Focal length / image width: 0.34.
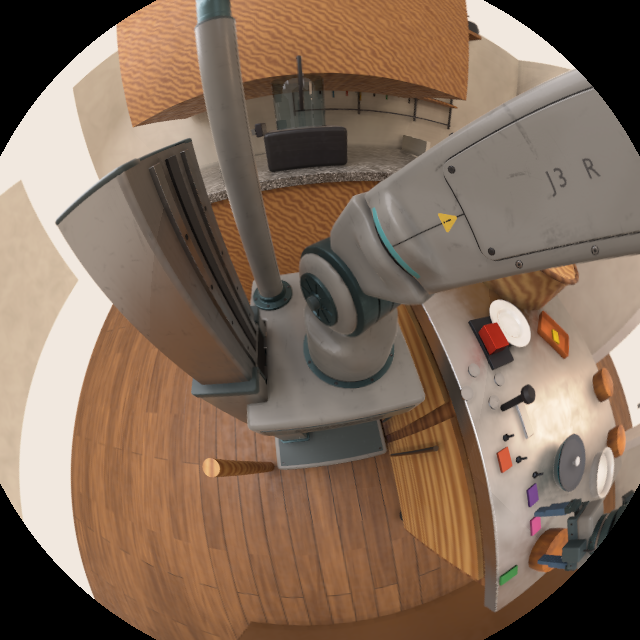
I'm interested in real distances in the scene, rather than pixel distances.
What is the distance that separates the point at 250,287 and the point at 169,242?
155.5 centimetres

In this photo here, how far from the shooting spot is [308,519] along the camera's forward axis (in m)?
0.793

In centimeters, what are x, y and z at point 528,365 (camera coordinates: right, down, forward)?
(50.4, 11.0, 34.2)

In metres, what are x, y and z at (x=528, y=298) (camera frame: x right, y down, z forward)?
(0.583, -0.060, 0.403)

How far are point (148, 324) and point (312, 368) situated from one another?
0.259 meters

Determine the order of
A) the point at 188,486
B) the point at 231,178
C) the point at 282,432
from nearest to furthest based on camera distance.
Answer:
1. the point at 231,178
2. the point at 282,432
3. the point at 188,486

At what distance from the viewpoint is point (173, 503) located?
77.4 centimetres

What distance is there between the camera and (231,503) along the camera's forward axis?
83.3cm

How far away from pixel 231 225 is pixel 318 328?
3.895 feet

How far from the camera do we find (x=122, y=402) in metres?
1.163

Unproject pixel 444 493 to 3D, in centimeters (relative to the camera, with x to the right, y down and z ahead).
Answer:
(33.1, 46.1, 37.5)

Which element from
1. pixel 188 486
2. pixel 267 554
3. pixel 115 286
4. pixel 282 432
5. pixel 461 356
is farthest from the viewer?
pixel 188 486

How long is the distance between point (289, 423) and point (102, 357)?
2.500 meters

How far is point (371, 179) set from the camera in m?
1.032

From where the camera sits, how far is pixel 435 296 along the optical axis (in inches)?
18.94

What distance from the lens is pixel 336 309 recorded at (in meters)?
0.212

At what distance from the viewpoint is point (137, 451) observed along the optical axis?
94.9cm

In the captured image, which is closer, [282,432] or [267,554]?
[282,432]

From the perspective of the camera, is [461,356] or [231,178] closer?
[231,178]

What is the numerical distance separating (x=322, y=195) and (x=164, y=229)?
3.944 ft

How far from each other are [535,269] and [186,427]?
159.4 centimetres

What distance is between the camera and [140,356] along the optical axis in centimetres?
142.8

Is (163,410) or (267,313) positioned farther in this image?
(163,410)
